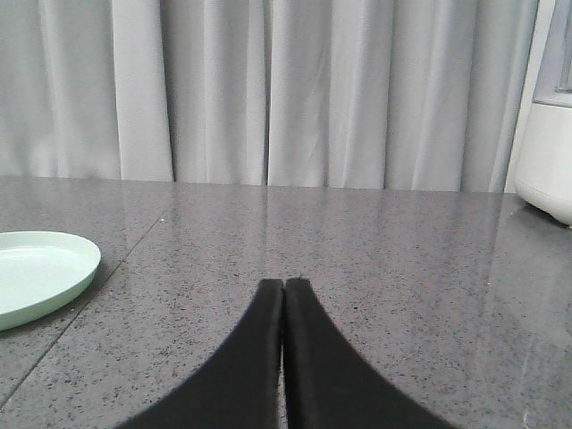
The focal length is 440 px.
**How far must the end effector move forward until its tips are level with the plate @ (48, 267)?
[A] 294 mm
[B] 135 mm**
[A]

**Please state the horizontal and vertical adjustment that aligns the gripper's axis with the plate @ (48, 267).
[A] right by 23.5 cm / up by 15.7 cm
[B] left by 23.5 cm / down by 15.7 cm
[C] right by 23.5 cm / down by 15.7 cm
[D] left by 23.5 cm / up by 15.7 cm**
[B]

